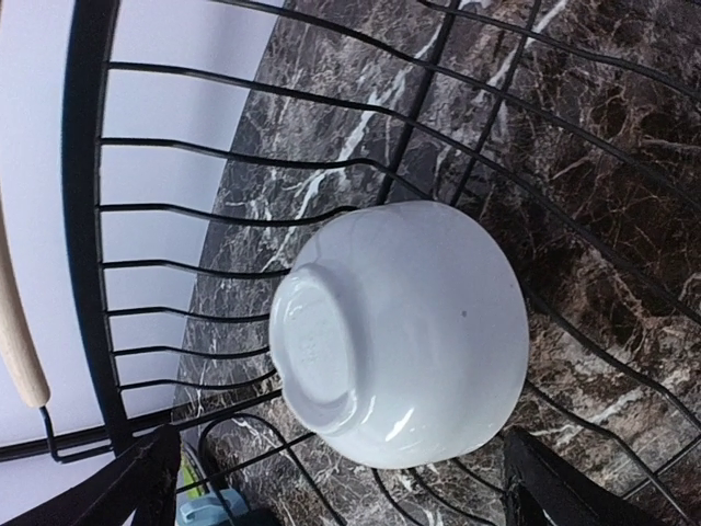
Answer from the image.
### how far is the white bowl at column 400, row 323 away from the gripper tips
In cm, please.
4.0 centimetres

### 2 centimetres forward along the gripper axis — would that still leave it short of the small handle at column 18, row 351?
yes

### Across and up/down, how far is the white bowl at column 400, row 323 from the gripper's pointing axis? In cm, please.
1.6 centimetres right, 2.9 centimetres up

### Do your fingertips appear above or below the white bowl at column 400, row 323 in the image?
below

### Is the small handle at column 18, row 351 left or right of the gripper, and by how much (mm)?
152 millimetres left

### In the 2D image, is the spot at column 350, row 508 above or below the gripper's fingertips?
below

